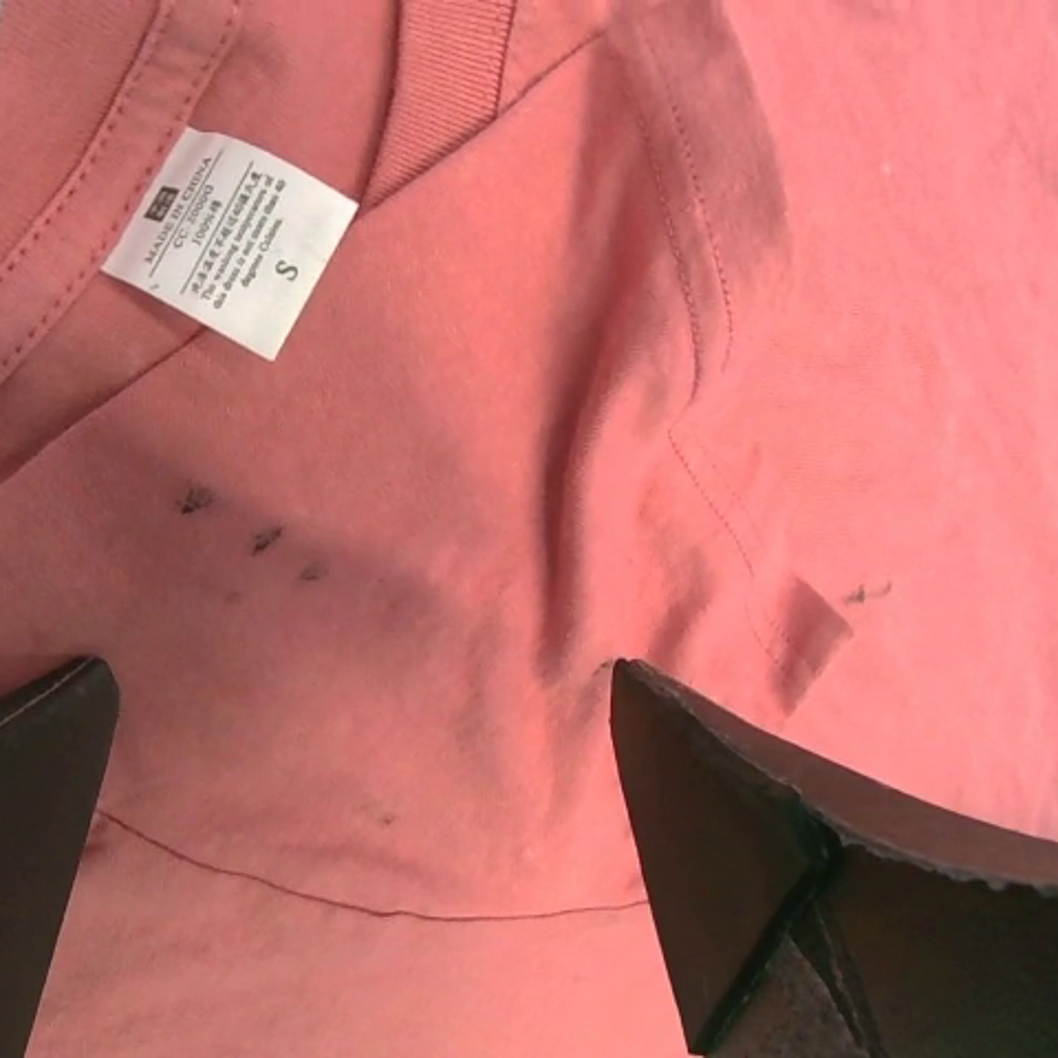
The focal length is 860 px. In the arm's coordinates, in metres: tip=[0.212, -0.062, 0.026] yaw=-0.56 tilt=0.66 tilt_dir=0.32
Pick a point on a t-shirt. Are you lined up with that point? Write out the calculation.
T-shirt: at (686, 362)
Where the gripper would land, going straight down: (304, 620)
Error right in the image: about 0.092 m
Error up in the image: about 0.046 m
Image right, in the arm's axes = (cos(yaw), sin(yaw)) = (cos(-0.56), sin(-0.56)) = (0.847, -0.531)
Image up, in the arm's axes = (-sin(yaw), cos(yaw)) = (0.531, 0.847)
Move = error right * image right + error up * image up = 0.092 * (0.847, -0.531) + 0.046 * (0.531, 0.847) = (0.102, -0.010) m
New position = tip + move = (0.212, -0.062) + (0.102, -0.010) = (0.314, -0.072) m
Length of the move = sqrt(0.102^2 + (-0.010)^2) = 0.102 m
Lined up (within 0.02 m)? 0.102 >= 0.02, so no
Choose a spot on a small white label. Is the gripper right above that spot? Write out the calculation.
Small white label: at (230, 241)
Where the gripper would land, going straight down: (304, 620)
Error right in the image: about -0.010 m
Error up in the image: about 0.070 m
Image right, in the arm's axes = (cos(yaw), sin(yaw)) = (cos(-0.56), sin(-0.56)) = (0.847, -0.531)
Image up, in the arm's axes = (-sin(yaw), cos(yaw)) = (0.531, 0.847)
Move = error right * image right + error up * image up = -0.010 * (0.847, -0.531) + 0.070 * (0.531, 0.847) = (0.029, 0.065) m
New position = tip + move = (0.212, -0.062) + (0.029, 0.065) = (0.241, 0.003) m
Length of the move = sqrt(0.029^2 + 0.065^2) = 0.071 m
Lined up (within 0.02 m)? 0.071 >= 0.02, so no
